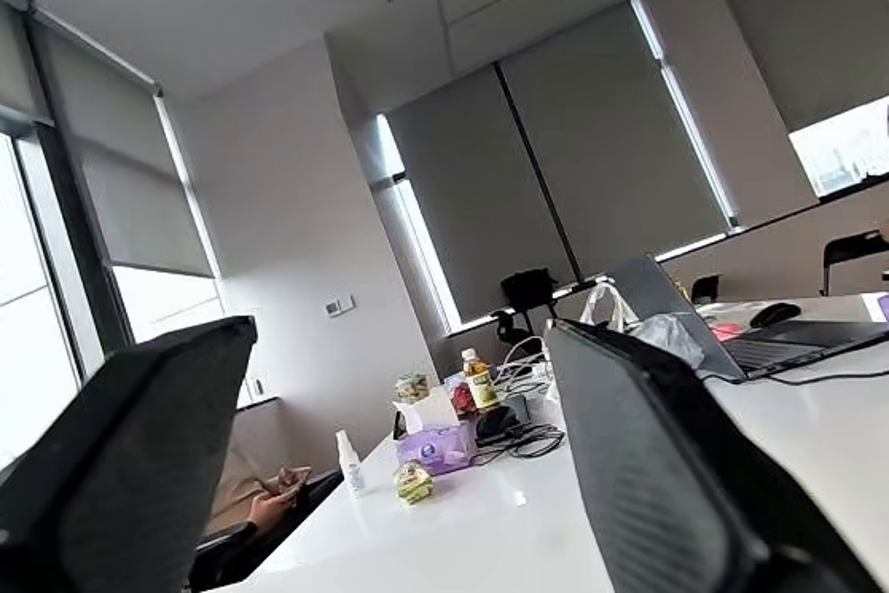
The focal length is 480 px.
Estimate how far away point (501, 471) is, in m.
0.736
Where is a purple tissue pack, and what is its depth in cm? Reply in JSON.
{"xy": [440, 450], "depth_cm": 83.4}
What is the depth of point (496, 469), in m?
0.755
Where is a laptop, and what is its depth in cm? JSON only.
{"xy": [654, 292], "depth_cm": 86.0}
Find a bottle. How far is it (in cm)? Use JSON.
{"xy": [477, 372], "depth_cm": 115.3}
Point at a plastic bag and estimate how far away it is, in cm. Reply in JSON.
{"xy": [663, 332], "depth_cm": 85.7}
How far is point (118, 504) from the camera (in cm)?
6.0
